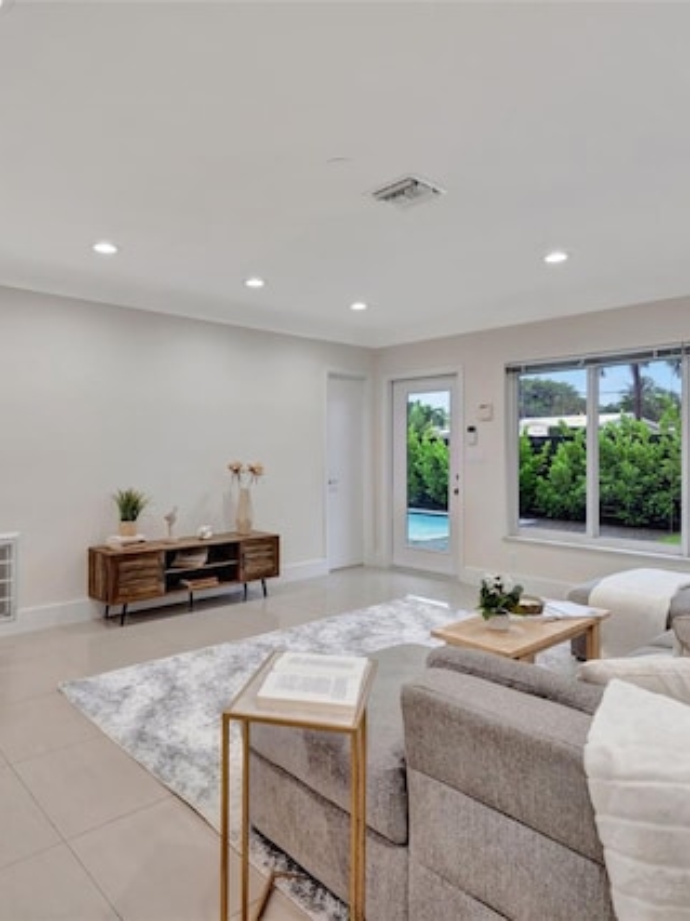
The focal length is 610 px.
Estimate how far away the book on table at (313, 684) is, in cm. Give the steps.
Opposite edges: (264, 676), (363, 687)
True span ≈ 24.8 cm
Span in the image = √((363 - 264)² + (687 - 676)²) = 100 px
Distance from the camera = focal length · true span / span in the image = 610 · 24.8 / 100 = 151.3 cm
